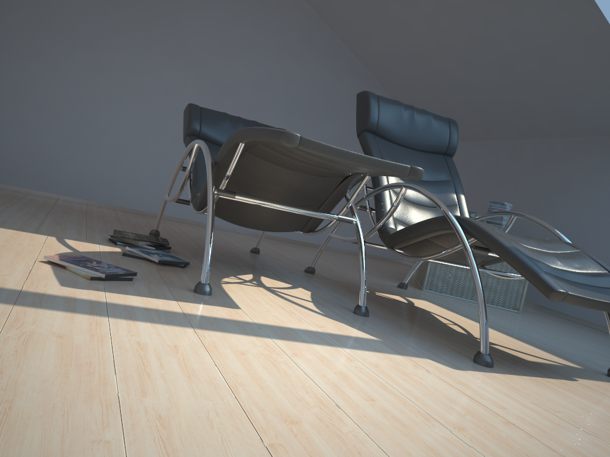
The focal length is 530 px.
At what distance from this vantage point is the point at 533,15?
12.1ft

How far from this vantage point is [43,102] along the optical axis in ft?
15.6

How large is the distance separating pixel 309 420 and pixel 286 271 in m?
2.31

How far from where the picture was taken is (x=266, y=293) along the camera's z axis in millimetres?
2483

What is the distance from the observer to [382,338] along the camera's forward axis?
2.07m

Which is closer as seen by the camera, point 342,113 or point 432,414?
point 432,414

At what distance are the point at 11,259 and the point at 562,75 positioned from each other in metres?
3.86

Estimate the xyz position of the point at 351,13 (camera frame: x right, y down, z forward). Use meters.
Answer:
(0.46, -2.10, 5.17)

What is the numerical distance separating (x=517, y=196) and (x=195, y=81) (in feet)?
10.8

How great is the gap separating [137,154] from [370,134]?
2.71 m

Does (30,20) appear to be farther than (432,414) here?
Yes

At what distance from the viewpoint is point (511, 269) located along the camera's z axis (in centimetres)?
393

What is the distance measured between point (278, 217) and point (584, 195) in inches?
112

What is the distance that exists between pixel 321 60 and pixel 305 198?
3.39m

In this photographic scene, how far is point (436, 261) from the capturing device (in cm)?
259

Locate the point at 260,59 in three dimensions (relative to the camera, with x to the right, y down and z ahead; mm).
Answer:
(-457, -1746, 5443)

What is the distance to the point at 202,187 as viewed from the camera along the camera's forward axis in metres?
2.70

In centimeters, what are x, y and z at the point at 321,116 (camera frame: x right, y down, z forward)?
(18, -123, 578)

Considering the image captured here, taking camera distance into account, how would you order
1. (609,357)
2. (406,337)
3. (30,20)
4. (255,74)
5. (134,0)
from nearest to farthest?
(406,337)
(609,357)
(30,20)
(134,0)
(255,74)

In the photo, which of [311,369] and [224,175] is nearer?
[311,369]

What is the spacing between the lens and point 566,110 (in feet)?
14.1

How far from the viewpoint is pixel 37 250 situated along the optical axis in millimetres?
2310

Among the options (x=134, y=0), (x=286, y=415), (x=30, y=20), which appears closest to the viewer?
(x=286, y=415)
